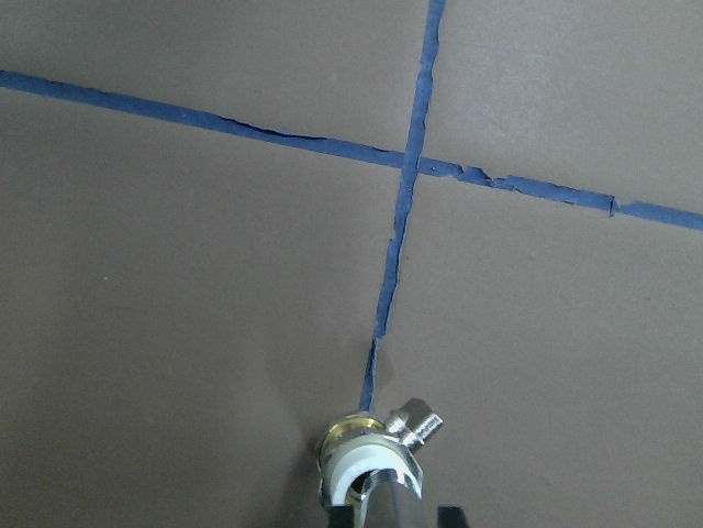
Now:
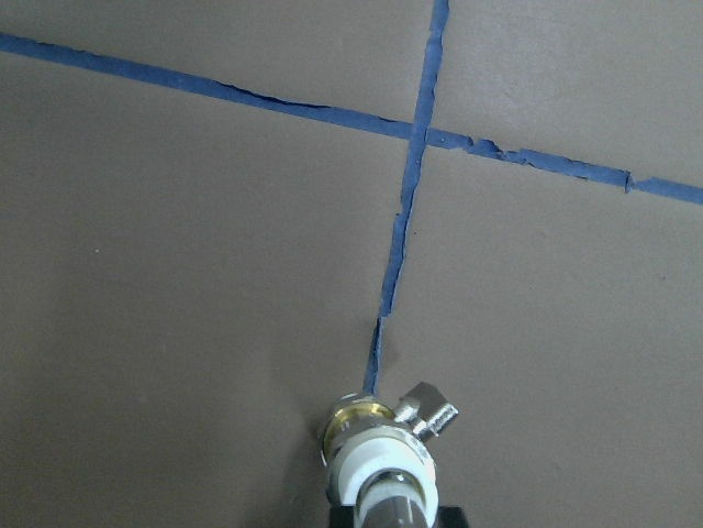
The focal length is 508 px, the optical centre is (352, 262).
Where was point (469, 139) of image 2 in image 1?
[459, 167]
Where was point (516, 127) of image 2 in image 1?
[504, 154]
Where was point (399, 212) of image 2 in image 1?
[392, 238]
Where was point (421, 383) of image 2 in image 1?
[412, 398]
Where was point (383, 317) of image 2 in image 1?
[378, 338]
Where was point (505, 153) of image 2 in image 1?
[494, 180]
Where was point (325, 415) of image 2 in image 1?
[322, 431]
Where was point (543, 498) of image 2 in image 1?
[534, 513]
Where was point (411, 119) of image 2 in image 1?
[403, 149]
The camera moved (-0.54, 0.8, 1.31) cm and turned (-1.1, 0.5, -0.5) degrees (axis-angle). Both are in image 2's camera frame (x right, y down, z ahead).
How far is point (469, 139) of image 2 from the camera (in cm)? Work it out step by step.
Match in image 1: (459, 167)
Lens distortion: small
Without the rotation = (459, 167) rotated by (1.1, -0.5, 0.5) degrees = (456, 158)
Parallax in y = 158 - 139 = 19 px
Pixels from centre = 158 - 262 = -104 px
Depth = (focal length * move down - pixels from centre * move ahead) / parallax = (508 * 0.8 - (-104) * 1.31) / 19 = (406.4 - (-136.24)) / 19 = 542.64 / 19 = 28.6 cm
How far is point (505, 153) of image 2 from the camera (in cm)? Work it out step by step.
Match in image 1: (494, 180)
Lens distortion: small
Without the rotation = (494, 180) rotated by (1.1, -0.5, 0.5) degrees = (490, 171)
Parallax in y = 171 - 153 = 18 px
Pixels from centre = 171 - 262 = -91 px
Depth = (focal length * move down - pixels from centre * move ahead) / parallax = (508 * 0.8 - (-91) * 1.31) / 18 = (406.4 - (-119.21)) / 18 = 525.61 / 18 = 29.2 cm
